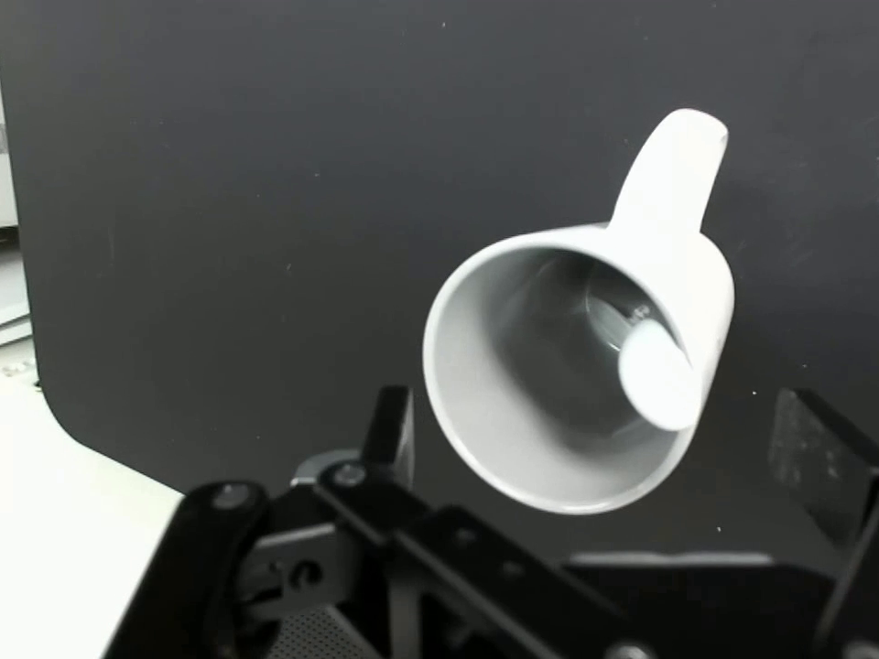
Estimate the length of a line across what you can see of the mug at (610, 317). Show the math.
Actual span ≈ 6.6 cm
Edge pixels: (549, 231), (693, 433)
Span in the image = √((693 - 549)² + (433 - 231)²) = 248 px
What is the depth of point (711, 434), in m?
0.31
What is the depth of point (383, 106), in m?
0.35
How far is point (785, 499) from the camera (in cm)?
29.9
